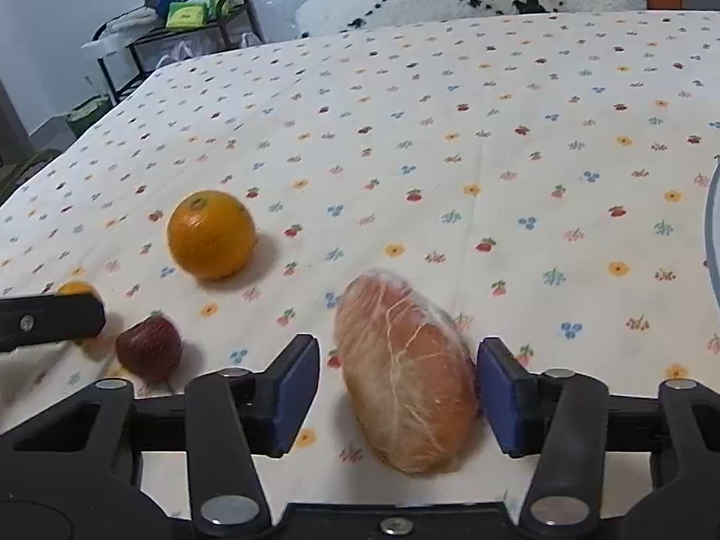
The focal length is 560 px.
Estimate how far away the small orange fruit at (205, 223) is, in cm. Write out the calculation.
Actual size: about 3.7 cm
Endpoints: (191, 196), (231, 275)
Size in pixels = sqrt((231 - 191)^2 + (275 - 196)^2) = 89 px
Distance from the camera = focal length * actual size / size in pixels = 560 * 3.7 / 89 = 23.3 cm
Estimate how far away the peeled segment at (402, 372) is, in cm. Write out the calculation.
Actual size: about 3.7 cm
Endpoints: (348, 392), (466, 349)
Size in pixels = sqrt((466 - 348)^2 + (392 - 349)^2) = 126 px
Distance from the camera = focal length * actual size / size in pixels = 560 * 3.7 / 126 = 16.4 cm
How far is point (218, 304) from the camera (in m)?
0.22
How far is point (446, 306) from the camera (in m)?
0.20
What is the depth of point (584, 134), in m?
0.27
